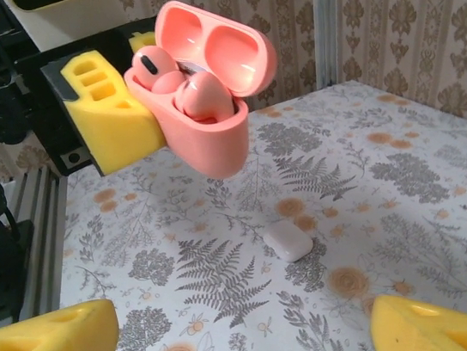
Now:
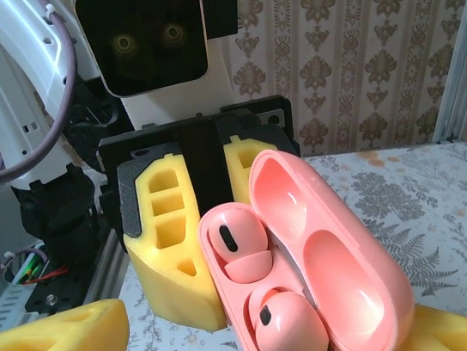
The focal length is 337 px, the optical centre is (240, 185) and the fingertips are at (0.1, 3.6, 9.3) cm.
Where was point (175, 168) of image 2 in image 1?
[92, 58]
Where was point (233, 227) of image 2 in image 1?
[151, 56]
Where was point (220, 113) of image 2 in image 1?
[118, 26]
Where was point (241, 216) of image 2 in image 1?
[156, 49]
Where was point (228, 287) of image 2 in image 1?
[157, 98]
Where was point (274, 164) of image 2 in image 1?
[175, 11]
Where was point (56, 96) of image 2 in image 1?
out of view
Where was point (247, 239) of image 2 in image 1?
[163, 64]
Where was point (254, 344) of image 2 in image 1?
[183, 114]
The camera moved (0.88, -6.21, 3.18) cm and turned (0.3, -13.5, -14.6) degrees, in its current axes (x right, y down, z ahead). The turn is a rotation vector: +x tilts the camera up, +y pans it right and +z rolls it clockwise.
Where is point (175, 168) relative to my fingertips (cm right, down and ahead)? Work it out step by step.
In image 1: (92, 58)
Lens distortion: small
Corrected for the turn = (92, 58) rotated by (-0.3, 13.5, 14.6) degrees = (212, 46)
Parallax in y = 46 − 168 = -122 px
Pixels from centre = 46 − 185 = -139 px
Depth = (focal length × move down − pixels from centre × move ahead) ÷ parallax = (337 × (-6.21) − (-139) × 3.18) ÷ (-122) = (-2092.77 − (-442.02)) ÷ (-122) = -1650.75 ÷ (-122) = 13.5 cm
Right of the camera = (x − centre x) × depth ÷ focal length = (175 − 240) × 13.5 ÷ 337 = -2.6 cm
Down from the camera = (y − centre y) × depth ÷ focal length = (168 − 185) × 13.5 ÷ 337 = -0.7 cm
Offset = (right, down, depth) − fingertips = (-2.6, -0.7, 13.5) − (0.1, 3.6, 9.3) = (-2.7, -4.3, 4.2) cm
Between the fingers? no
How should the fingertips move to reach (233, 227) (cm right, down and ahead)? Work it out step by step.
In image 1: (151, 56)
Lens distortion: small
Corrected for the turn = (151, 56) rotated by (-0.3, 13.5, 14.6) degrees = (266, 53)
Parallax in y = 53 − 227 = -174 px
Pixels from centre = 53 − 185 = -132 px
Depth = (focal length × move down − pixels from centre × move ahead) ÷ parallax = (337 × (-6.21) − (-132) × 3.18) ÷ (-174) = (-2092.77 − (-419.76)) ÷ (-174) = -1673.01 ÷ (-174) = 9.6 cm
Right of the camera = (x − centre x) × depth ÷ focal length = (233 − 240) × 9.6 ÷ 337 = -0.2 cm
Down from the camera = (y − centre y) × depth ÷ focal length = (227 − 185) × 9.6 ÷ 337 = 1.2 cm
Offset = (right, down, depth) − fingertips = (-0.2, 1.2, 9.6) − (0.1, 3.6, 9.3) = (-0.3, -2.4, 0.3) cm
Between the fingers? no
